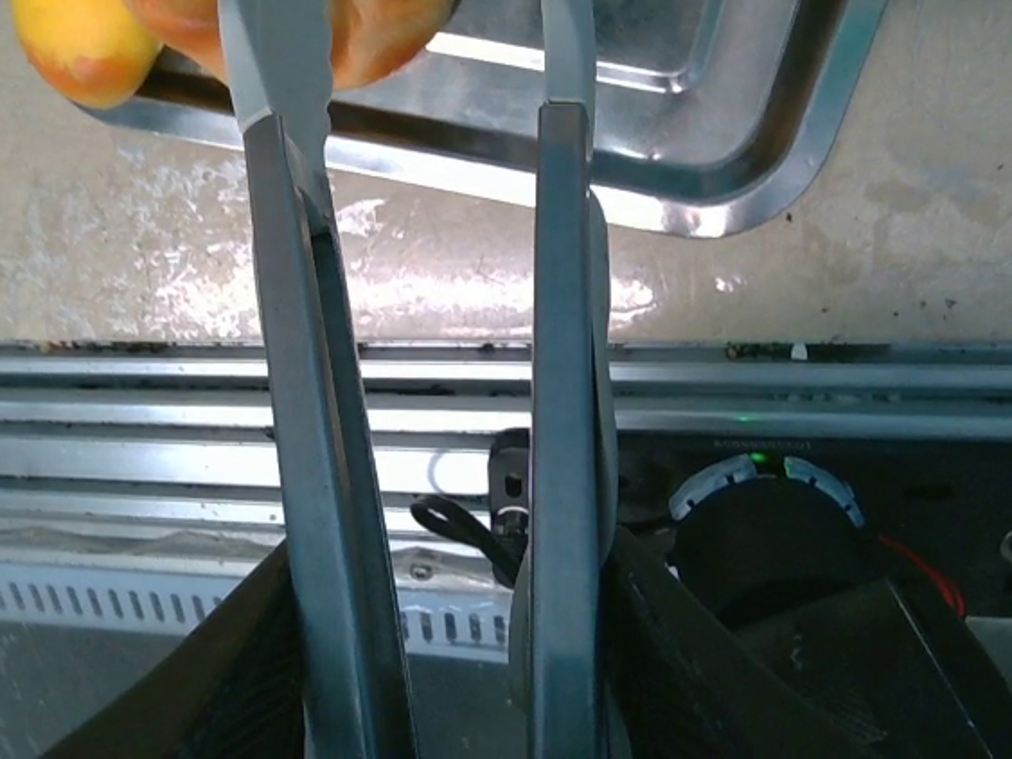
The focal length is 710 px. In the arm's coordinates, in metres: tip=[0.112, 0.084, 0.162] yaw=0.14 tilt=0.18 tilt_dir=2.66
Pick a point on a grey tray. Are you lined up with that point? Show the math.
Grey tray: pixel (741, 4)
Going straight down, the gripper lands at: (458, 563)
Error right in the picture ≈ 0.061 m
Error up in the picture ≈ 0.075 m
Picture right, in the arm's axes = (cos(yaw), sin(yaw)) = (cos(0.14), sin(0.14)) = (0.990, 0.140)
Picture up, in the arm's axes = (-sin(yaw), cos(yaw)) = (-0.140, 0.990)
Move = error right * picture right + error up * picture up = 0.061 * (0.990, 0.140) + 0.075 * (-0.140, 0.990) = (0.050, 0.083) m
New position = tip + move = (0.112, 0.084) + (0.050, 0.083) = (0.162, 0.167) m
Distance to move = sqrt(0.050^2 + 0.083^2) = 0.097 m
Lined up (within 0.02 m)? 0.097 >= 0.02, so no
